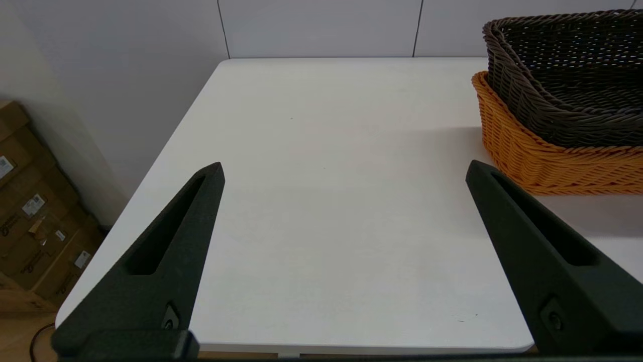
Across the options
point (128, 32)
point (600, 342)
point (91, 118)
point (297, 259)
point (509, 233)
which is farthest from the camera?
point (91, 118)

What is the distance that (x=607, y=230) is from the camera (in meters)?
0.347

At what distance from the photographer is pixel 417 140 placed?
47.5 cm

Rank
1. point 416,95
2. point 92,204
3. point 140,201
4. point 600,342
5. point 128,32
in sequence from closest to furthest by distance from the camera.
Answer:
point 600,342
point 140,201
point 416,95
point 128,32
point 92,204

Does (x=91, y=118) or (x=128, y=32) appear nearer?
(x=128, y=32)

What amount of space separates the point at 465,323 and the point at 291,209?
208 millimetres

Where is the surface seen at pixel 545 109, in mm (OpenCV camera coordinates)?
(211, -73, 310)

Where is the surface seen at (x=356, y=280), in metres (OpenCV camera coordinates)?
(0.028, 0.090, 0.308)

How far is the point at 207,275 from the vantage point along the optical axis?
1.015 ft

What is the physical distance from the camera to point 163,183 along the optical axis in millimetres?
404

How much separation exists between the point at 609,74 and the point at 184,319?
65.1 cm

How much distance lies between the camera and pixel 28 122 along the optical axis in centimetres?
79.7

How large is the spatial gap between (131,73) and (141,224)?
49.9cm

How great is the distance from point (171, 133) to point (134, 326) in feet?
2.759

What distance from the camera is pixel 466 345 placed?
263 millimetres

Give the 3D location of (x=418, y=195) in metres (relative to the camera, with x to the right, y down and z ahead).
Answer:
(0.112, 0.013, 0.393)

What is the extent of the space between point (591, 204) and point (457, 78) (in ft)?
1.112

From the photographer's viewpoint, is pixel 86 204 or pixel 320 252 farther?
pixel 86 204

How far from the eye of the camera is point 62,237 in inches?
36.54

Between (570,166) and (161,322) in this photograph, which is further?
(570,166)

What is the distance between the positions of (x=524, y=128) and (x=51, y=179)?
1.106 meters

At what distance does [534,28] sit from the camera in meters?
0.442

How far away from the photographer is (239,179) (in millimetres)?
412
